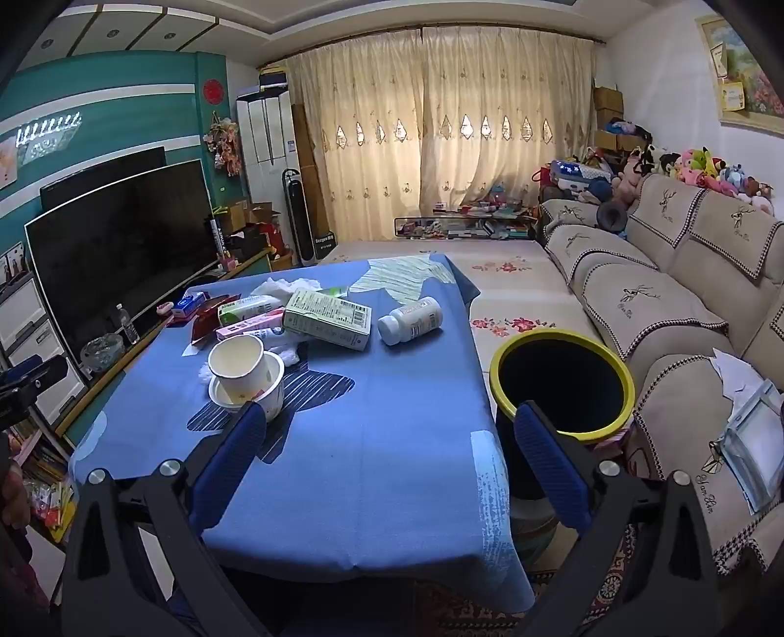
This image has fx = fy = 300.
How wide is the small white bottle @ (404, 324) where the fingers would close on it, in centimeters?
4.4 cm
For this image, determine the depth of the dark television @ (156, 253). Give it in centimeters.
152.6 cm
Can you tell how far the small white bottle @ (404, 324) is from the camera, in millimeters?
398 mm
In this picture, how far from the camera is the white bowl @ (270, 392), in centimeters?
28.6 cm
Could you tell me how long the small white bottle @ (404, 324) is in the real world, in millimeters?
92 mm
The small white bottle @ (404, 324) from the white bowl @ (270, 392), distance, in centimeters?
19.3 cm
